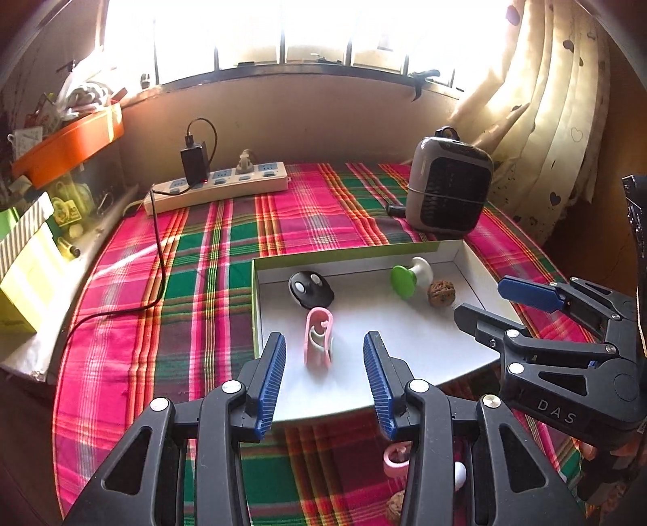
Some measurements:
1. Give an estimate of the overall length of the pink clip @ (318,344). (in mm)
About 48 mm.
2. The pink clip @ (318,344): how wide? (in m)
0.022 m or so.
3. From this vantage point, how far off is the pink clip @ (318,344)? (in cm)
19.1 cm or so.
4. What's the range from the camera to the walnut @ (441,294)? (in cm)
Somewhere near 22.2 cm.
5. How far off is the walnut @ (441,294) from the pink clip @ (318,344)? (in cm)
Looks like 12.7 cm.
